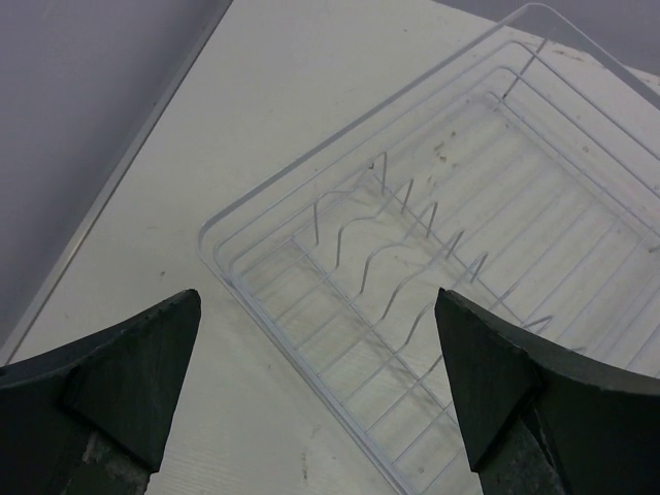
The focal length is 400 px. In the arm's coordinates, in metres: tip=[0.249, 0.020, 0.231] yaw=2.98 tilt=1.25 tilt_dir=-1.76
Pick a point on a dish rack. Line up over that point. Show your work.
Dish rack: at (496, 185)
Where the gripper would land: (300, 378)
Gap right in the picture ≈ 0.209 m
Gap up in the picture ≈ 0.205 m
Picture right, in the arm's axes = (cos(yaw), sin(yaw)) = (cos(2.98), sin(2.98)) = (-0.987, 0.161)
Picture up, in the arm's axes = (-sin(yaw), cos(yaw)) = (-0.161, -0.987)
Move = gap right × picture right + gap up × picture up = 0.209 × (-0.987, 0.161) + 0.205 × (-0.161, -0.987) = (-0.239, -0.169) m
Goal = tip + move = (0.249, 0.020) + (-0.239, -0.169) = (0.010, -0.149) m
Distance to move = √((-0.239)² + (-0.169)²) = 0.293 m
Lined up to begin with (within 0.02 m)? 0.293 ≥ 0.02, so no
